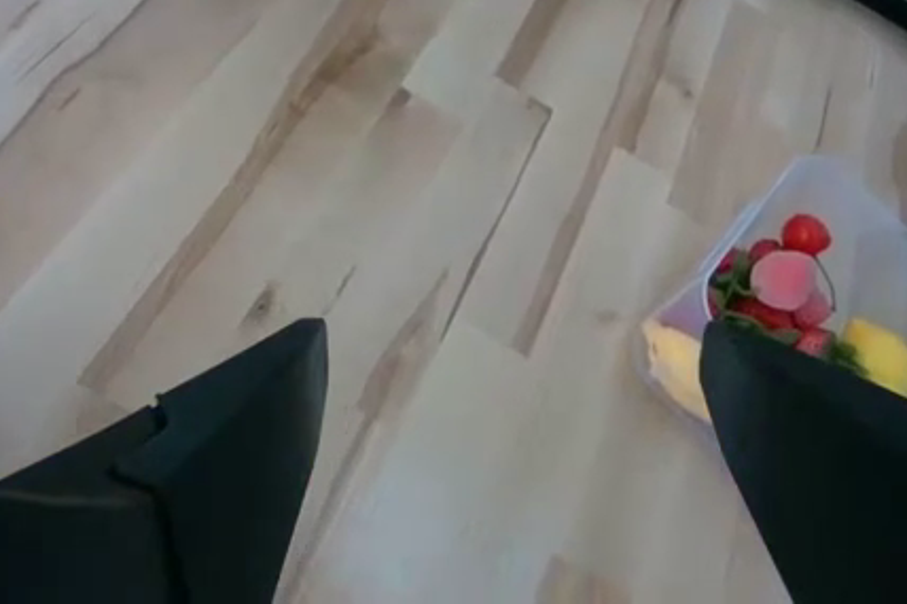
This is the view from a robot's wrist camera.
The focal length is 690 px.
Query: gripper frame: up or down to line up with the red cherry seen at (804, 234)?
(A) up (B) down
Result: B
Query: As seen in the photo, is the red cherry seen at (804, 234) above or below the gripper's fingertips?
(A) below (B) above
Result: B
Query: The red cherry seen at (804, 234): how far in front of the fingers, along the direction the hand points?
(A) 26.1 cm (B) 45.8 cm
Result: A
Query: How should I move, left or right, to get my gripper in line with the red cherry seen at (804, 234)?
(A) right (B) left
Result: A
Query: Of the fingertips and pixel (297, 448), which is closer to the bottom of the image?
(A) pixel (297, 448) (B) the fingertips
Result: A
